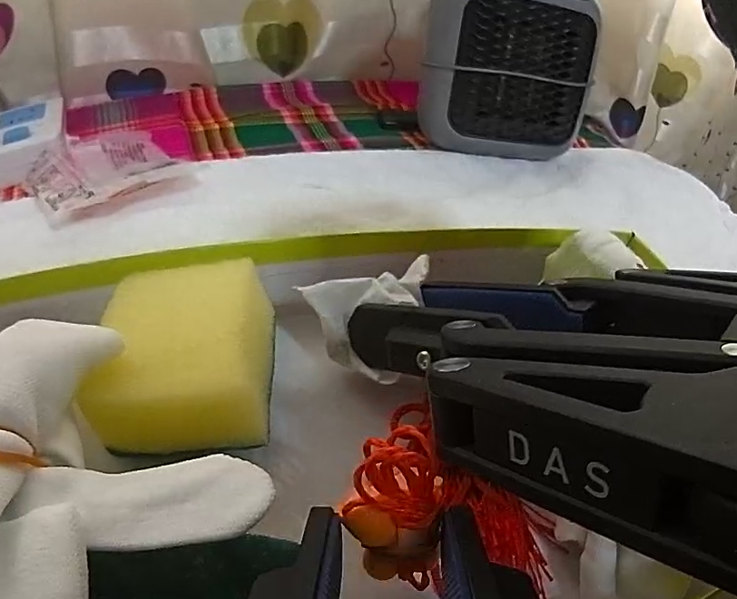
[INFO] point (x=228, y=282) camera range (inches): 6.6
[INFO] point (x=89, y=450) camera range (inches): 5.4
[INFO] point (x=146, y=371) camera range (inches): 5.3
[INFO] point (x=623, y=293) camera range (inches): 5.5
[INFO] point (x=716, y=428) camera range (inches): 2.4
